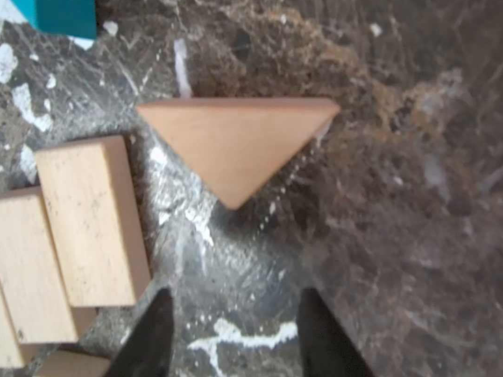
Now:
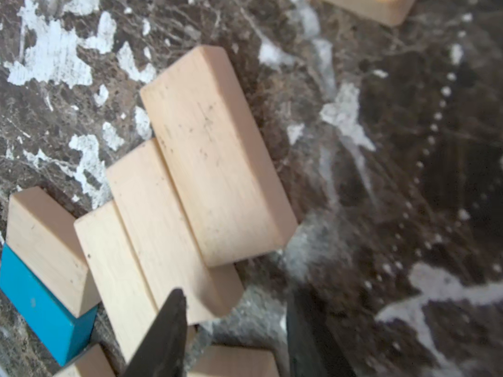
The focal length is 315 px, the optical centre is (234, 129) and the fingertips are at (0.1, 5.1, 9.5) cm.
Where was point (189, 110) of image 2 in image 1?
[81, 189]
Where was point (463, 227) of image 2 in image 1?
[250, 304]
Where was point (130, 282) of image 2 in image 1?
out of view
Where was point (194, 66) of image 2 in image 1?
[93, 157]
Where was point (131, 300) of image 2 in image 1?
out of view
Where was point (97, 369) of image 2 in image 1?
out of view
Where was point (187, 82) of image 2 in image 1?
[84, 168]
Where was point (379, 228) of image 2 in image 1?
[203, 294]
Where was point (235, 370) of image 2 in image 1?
[76, 375]
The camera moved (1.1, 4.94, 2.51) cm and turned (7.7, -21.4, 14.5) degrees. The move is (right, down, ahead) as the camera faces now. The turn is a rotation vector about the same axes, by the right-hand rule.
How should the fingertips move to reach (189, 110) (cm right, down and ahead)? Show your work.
In image 1: (81, 189)
Lens distortion: small
Without the rotation = (81, 189) rotated by (-7.7, 21.4, -14.5) degrees = (228, 247)
Parallax in y = 247 - 110 = 137 px
Pixels from centre = 247 - 129 = 118 px
Depth = (focal length * move down - pixels from centre * move ahead) / parallax = (315 * 4.94 - 118 * 2.51) / 137 = (1556.1 - 296.18) / 137 = 1259.92 / 137 = 9.2 cm
Right of the camera = (x - centre x) * depth / focal length = (189 - 234) * 9.2 / 315 = -1.3 cm
Down from the camera = (y - centre y) * depth / focal length = (110 - 129) * 9.2 / 315 = -0.6 cm
Offset = (right, down, depth) - fingertips = (-1.3, -0.6, 9.2) - (0.1, 5.1, 9.5) = (-1.4, -5.7, -0.3) cm
If I closed now, would that point be between the fingertips? no
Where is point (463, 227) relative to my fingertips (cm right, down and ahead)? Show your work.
In image 1: (250, 304)
Lens distortion: small, but non-square pixels can throw off triangulation
Depth ~ 7.8 cm
Right of the camera = (x - centre x) * depth / focal length = (463 - 234) * 7.8 / 315 = 5.7 cm
Down from the camera = (y - centre y) * depth / focal length = (227 - 129) * 7.8 / 315 = 2.4 cm
Offset = (right, down, depth) - fingertips = (5.7, 2.4, 7.8) - (0.1, 5.1, 9.5) = (5.6, -2.7, -1.7) cm
If I closed now, would that point be between the fingertips? no
